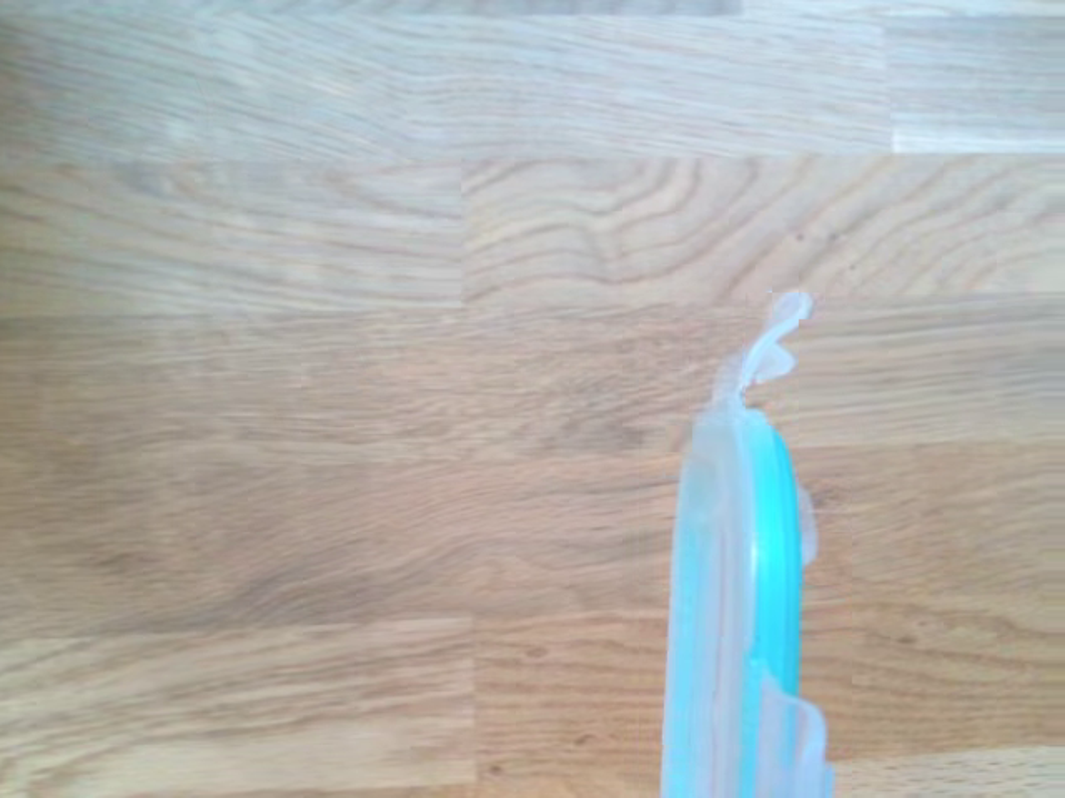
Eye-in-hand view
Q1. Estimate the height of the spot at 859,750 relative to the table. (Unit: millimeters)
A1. ~0 millimeters.

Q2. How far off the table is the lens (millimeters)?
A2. ~325 millimeters.

